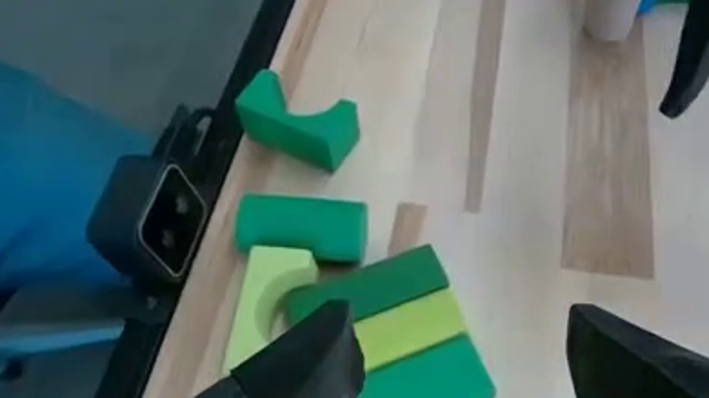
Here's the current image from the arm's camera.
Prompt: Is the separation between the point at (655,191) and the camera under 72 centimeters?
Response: Yes

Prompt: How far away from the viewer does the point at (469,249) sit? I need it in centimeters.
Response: The point at (469,249) has a depth from the camera of 29.7 centimeters.

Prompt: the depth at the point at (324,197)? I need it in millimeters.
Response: The point at (324,197) is at a depth of 323 millimeters.

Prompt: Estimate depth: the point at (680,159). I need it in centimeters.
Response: Measured from the camera, the point at (680,159) is 31.3 centimeters away.

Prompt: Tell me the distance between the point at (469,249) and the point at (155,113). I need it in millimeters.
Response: The Euclidean distance from the point at (469,249) to the point at (155,113) measures 1345 millimeters.

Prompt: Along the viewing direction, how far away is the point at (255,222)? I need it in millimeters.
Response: The distance between the lens and the point at (255,222) is 287 millimeters.

